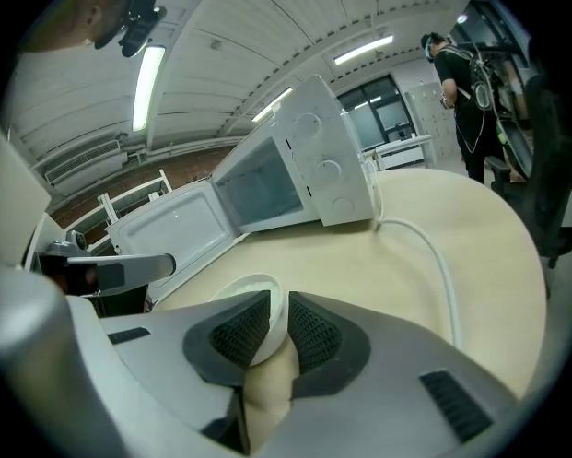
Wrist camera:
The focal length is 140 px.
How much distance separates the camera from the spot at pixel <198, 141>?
It's 2495 millimeters away.
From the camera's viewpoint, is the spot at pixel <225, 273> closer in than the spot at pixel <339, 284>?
No.
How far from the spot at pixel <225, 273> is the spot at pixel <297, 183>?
Roughly 265 millimeters.
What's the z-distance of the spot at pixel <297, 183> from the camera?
Close to 288 millimeters.
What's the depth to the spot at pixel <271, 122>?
Somewhere near 239 millimeters.
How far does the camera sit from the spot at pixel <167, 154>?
Maybe 2109 millimeters.
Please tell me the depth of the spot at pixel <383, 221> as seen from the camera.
It's about 207 millimeters away.
